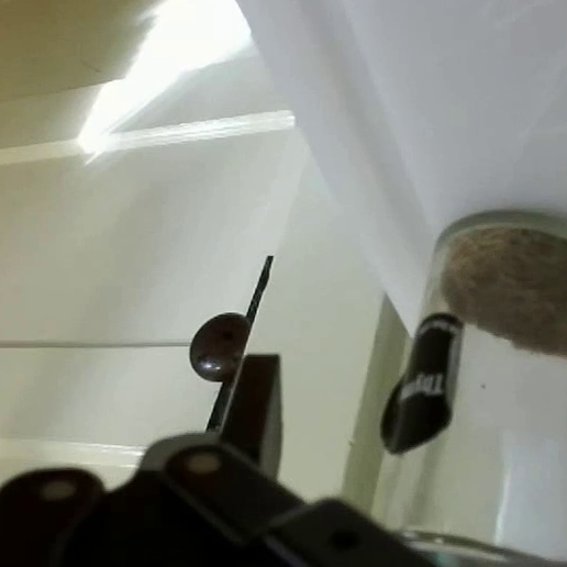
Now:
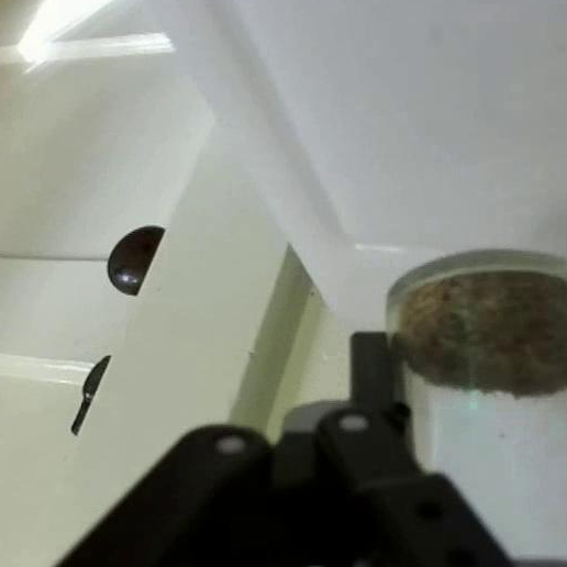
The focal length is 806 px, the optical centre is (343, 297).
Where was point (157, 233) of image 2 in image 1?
[237, 321]
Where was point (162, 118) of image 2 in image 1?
[223, 202]
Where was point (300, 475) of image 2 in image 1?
on the gripper
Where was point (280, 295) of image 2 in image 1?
[373, 383]
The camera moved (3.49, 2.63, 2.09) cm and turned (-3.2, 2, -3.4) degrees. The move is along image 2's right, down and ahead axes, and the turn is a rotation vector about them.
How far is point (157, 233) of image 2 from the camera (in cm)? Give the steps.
In image 1: (237, 321)
Lens distortion: small
With the camera's turn undone = (237, 321) rotated by (3.2, -2, 3.4) degrees = (208, 269)
Shift in x = 208 - 157 = 51 px
Pixels from centre = 208 - 343 = -135 px
Depth = (focal length * move right - pixels from centre * move ahead) / shift = (806 * 3.49 - (-135) * 2.09) / 51 = (2812.94 - (-282.15)) / 51 = 3095.09 / 51 = 60.7 cm
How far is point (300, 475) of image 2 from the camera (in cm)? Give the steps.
In image 1: it moves with the camera, so can't triangulate
Estimated depth ≈ 12.0 cm
